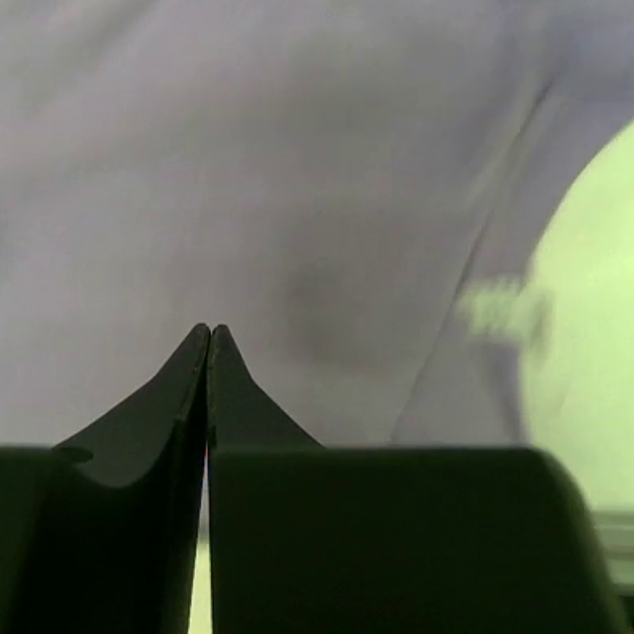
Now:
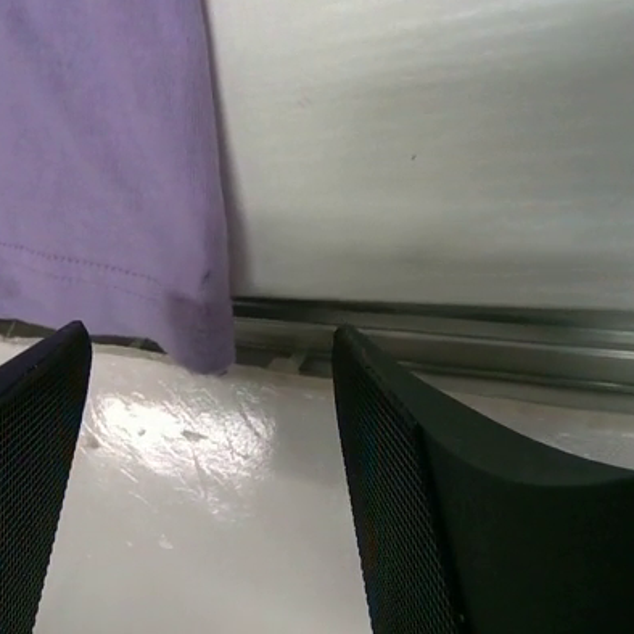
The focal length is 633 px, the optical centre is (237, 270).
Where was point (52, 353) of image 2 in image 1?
on the gripper
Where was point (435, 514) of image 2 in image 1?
on the gripper
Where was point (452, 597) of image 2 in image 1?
on the gripper
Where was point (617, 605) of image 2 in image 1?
on the gripper
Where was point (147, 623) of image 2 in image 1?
out of view
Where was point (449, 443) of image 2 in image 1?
on the gripper
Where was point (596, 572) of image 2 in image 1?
on the gripper
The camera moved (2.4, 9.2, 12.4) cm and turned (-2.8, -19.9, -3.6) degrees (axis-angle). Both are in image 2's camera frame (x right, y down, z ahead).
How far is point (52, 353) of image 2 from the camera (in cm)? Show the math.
Same point in image 1: it moves with the camera, so can't triangulate
Depth by eye ~ 12.4 cm
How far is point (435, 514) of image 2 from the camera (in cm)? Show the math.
Same point in image 1: it moves with the camera, so can't triangulate
Depth by eye ~ 7.6 cm
